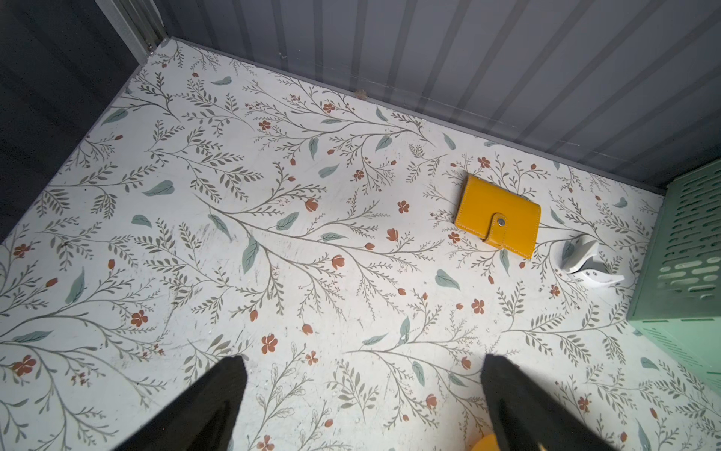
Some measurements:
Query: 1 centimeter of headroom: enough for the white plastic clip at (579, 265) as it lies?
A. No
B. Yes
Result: A. No
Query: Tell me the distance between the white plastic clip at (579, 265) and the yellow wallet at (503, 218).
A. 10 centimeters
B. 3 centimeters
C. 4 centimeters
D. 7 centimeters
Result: A. 10 centimeters
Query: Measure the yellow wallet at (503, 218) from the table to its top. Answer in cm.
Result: 2 centimeters
